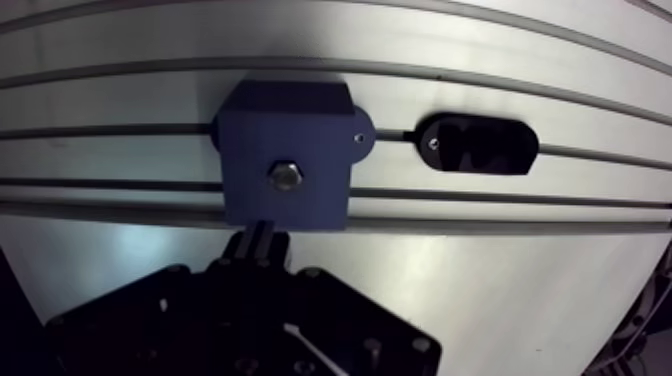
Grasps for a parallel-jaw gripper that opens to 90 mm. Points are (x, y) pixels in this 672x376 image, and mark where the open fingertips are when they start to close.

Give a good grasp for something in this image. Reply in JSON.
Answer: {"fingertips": [[478, 177], [484, 107]]}

